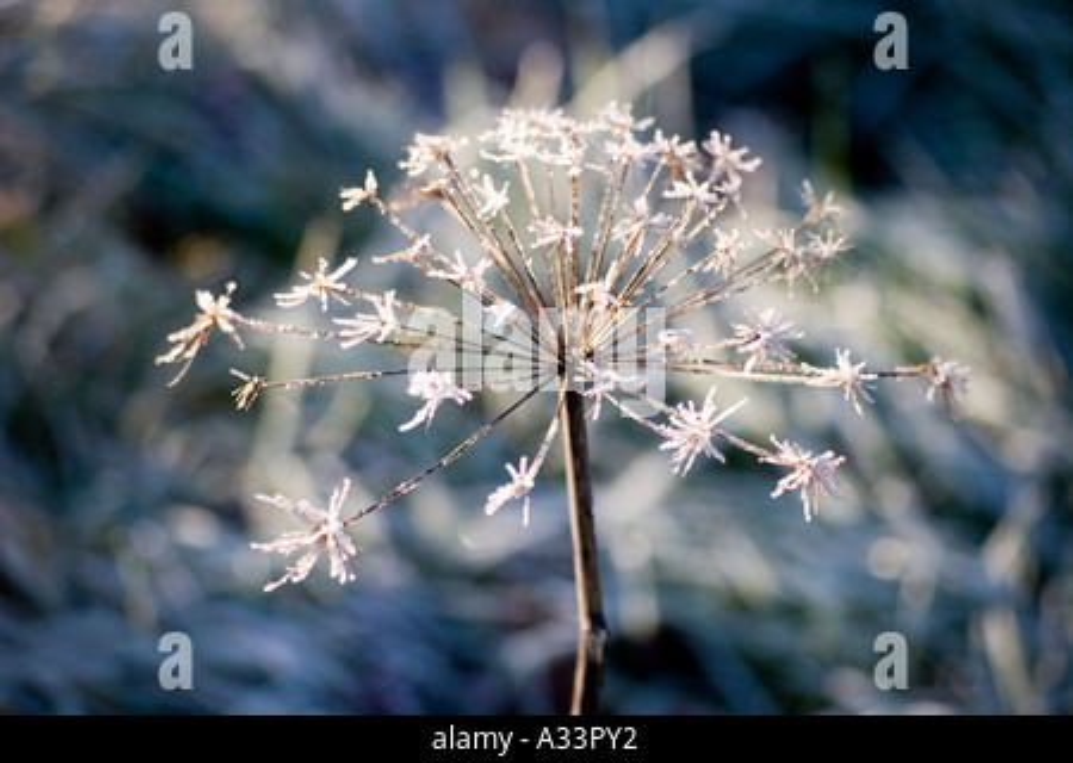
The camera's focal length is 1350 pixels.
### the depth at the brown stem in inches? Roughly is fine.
It's 9in away.

